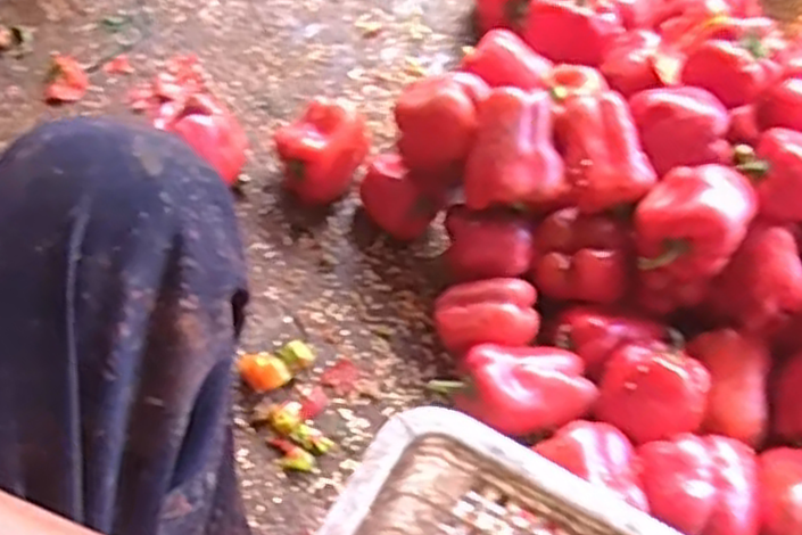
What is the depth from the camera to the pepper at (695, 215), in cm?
72.8
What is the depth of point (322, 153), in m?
0.841
